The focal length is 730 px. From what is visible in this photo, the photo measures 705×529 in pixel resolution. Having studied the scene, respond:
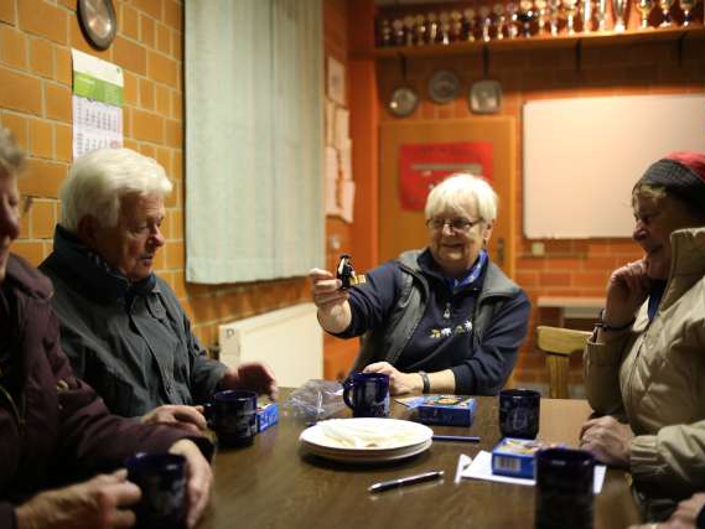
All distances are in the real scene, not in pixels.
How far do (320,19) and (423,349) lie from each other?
8.42ft

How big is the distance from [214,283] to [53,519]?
6.56ft

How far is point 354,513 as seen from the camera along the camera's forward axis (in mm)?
1040

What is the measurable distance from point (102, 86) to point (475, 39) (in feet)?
10.0

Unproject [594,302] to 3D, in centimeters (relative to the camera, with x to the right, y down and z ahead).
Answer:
(151, 24, 456)

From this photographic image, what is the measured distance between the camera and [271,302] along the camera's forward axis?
11.9 feet

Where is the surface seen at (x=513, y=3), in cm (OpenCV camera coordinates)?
(103, -168, 468)

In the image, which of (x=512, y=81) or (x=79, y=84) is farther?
(x=512, y=81)

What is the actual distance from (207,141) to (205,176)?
135 mm

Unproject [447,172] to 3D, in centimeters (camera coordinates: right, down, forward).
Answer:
(64, -62, 491)

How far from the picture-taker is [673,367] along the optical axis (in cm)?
132

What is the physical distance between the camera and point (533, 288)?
4829 millimetres

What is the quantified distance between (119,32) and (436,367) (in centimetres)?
150

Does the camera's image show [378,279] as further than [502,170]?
No

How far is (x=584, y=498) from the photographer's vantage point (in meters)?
0.94

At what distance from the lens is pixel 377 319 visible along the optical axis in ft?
7.84

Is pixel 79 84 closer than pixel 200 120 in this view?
Yes

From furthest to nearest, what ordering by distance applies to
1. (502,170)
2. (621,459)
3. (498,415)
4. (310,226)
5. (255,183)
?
(502,170)
(310,226)
(255,183)
(498,415)
(621,459)

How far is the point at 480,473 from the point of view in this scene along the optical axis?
120 centimetres

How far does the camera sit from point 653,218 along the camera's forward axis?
153 centimetres

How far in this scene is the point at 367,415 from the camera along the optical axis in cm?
155

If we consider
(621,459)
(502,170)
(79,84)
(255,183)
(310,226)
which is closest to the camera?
(621,459)

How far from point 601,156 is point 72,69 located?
3505mm
